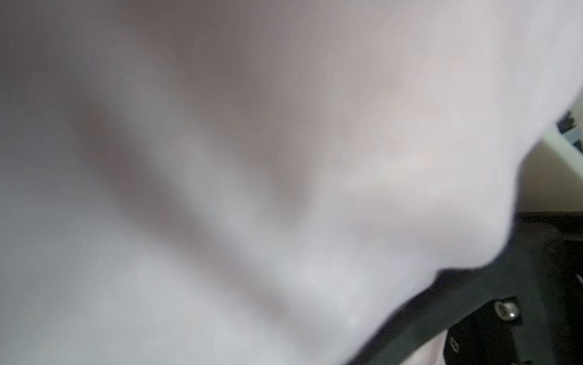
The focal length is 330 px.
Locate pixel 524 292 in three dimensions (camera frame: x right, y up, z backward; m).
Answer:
(0.076, -0.034, -0.101)

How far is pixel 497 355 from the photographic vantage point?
114 millimetres

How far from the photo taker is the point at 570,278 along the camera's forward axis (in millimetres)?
104

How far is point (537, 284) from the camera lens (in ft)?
0.329

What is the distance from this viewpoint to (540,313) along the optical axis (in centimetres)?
10.1

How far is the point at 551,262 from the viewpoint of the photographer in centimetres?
10.2

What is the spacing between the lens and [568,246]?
0.105 m

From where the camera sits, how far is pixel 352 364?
109 millimetres

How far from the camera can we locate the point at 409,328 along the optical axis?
106 mm

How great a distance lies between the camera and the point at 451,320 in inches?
4.14
